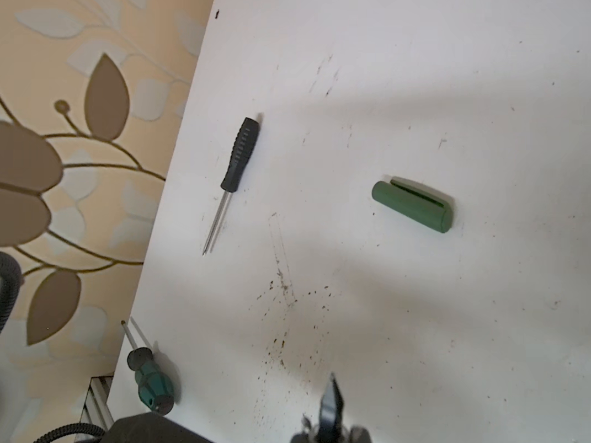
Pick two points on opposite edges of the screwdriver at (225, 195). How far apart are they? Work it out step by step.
Actual size: about 14.7 cm
Edge pixels: (204, 254), (253, 119)
Size in the image = sqrt((253 - 204)^2 + (254 - 119)^2) = 144 px
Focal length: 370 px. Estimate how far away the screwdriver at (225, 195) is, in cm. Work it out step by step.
Depth = focal length * actual size / size in the image = 370 * 14.7 / 144 = 37.8 cm
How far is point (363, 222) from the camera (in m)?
0.26
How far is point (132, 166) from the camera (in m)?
0.58
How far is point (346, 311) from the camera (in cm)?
25.7
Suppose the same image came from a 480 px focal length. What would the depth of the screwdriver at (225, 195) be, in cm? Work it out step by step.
Depth = focal length * actual size / size in the image = 480 * 14.7 / 144 = 49.0 cm
